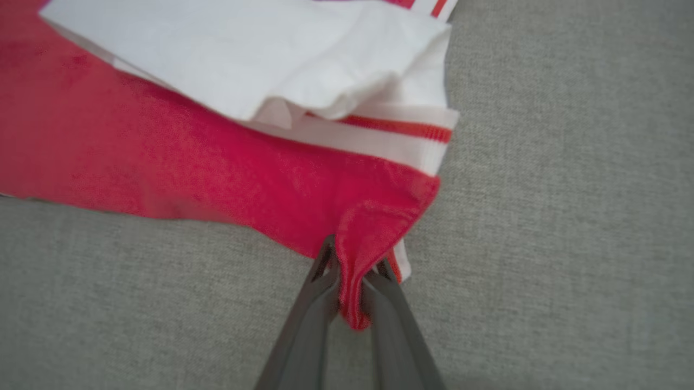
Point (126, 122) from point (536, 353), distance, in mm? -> Roughly 188 millimetres.
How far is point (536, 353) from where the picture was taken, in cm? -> The camera is 8.7 centimetres from point (536, 353).
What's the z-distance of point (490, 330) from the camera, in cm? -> Point (490, 330) sits about 9.0 centimetres away.
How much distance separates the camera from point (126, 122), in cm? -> I'd say 11.8 centimetres.
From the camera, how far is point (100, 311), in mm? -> 103 millimetres or so.
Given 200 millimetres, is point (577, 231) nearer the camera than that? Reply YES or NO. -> YES
